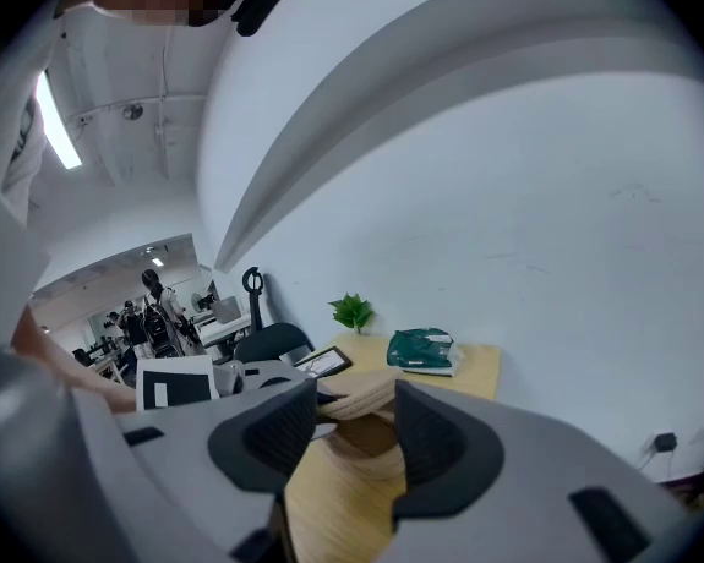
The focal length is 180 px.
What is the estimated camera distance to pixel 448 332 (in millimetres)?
486

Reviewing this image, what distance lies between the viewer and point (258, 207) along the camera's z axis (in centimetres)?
106.1

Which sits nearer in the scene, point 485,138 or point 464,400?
point 464,400

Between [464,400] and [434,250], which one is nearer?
[464,400]

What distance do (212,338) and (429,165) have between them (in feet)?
7.044

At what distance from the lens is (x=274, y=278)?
124.8 centimetres

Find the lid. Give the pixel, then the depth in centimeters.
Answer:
[358, 392], 18.4 centimeters

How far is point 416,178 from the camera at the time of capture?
43.9cm

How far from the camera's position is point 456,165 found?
36.5 cm

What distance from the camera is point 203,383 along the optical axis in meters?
0.116

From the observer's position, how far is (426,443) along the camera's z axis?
2.71 inches

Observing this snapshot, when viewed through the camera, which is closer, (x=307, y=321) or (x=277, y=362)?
(x=277, y=362)

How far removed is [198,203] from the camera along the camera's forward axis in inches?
87.97

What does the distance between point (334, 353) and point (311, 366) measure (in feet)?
0.318

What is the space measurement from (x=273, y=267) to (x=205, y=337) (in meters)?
1.165

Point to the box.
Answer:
(366,468)

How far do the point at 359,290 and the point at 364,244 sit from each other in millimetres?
180

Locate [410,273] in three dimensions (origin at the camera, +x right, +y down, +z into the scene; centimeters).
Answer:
(17.3, -2.4, 52.9)

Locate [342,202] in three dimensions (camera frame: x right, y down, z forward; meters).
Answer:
(-0.035, -0.283, 0.635)
